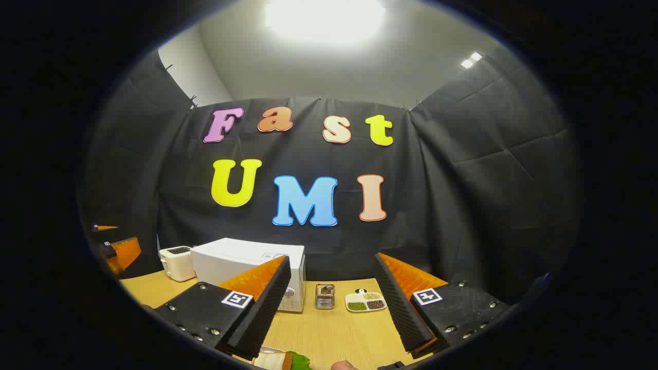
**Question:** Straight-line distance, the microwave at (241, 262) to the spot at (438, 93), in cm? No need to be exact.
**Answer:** The distance is about 144 cm.

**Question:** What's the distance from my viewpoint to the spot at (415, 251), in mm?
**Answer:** The spot at (415, 251) sits about 824 mm away.

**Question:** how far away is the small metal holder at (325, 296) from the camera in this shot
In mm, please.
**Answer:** 495 mm.

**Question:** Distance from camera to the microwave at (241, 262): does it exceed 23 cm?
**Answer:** yes

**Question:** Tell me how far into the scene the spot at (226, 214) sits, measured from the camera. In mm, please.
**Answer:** It's roughly 772 mm from the lens.

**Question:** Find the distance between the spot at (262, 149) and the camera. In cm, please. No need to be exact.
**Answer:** Roughly 89 cm from the viewpoint.

